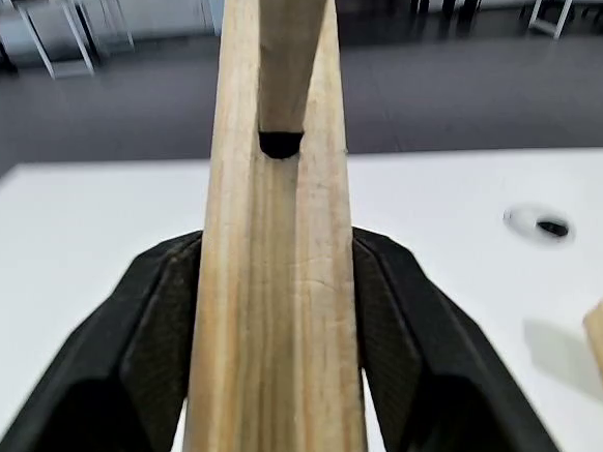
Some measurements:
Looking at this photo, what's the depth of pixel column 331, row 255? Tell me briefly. Depth: 0.083 m.
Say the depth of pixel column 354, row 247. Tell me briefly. 0.084 m from the camera.
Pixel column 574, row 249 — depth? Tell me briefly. I'd estimate 0.306 m.
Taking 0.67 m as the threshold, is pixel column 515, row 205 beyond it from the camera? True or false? False
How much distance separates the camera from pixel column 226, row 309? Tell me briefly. Its depth is about 0.077 m.
